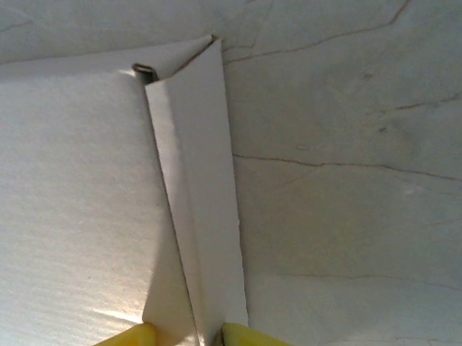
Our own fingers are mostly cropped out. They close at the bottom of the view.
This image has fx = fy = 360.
**Question:** Could you estimate how far the paper box near <69, 207> is from the fingertips of the gripper?
**Answer:** 4.7 cm.

